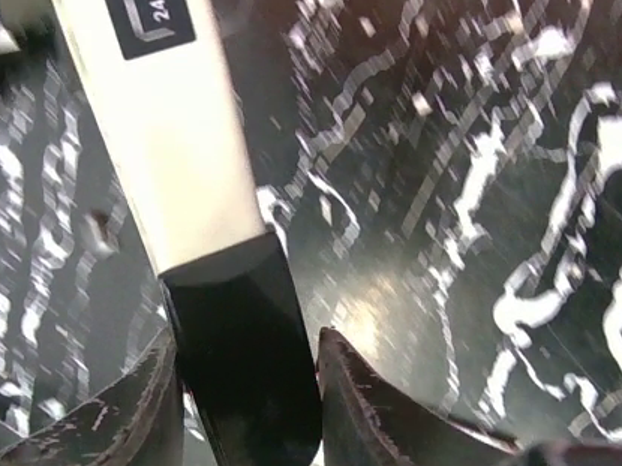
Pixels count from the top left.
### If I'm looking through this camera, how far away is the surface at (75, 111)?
37.5cm or so.

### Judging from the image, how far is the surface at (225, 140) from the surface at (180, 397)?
It's about 5.3cm.

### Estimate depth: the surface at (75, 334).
It's roughly 35.9cm from the lens.

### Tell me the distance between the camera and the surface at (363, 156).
Depth: 28.3cm.

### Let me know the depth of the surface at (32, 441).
I'd say 7.6cm.

